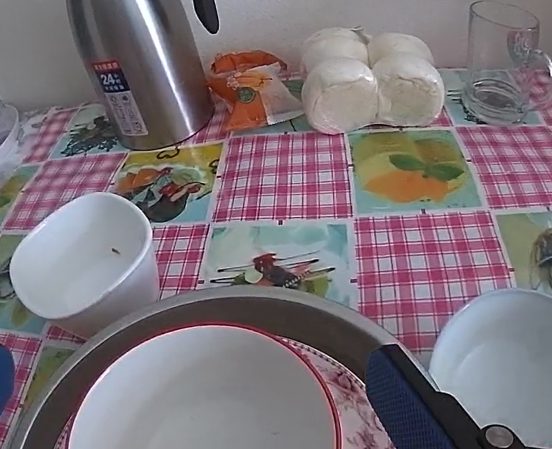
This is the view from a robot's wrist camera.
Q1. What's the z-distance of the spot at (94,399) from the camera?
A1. around 6.6 inches

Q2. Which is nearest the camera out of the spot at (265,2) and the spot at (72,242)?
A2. the spot at (72,242)

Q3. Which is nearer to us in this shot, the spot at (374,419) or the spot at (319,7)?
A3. the spot at (374,419)

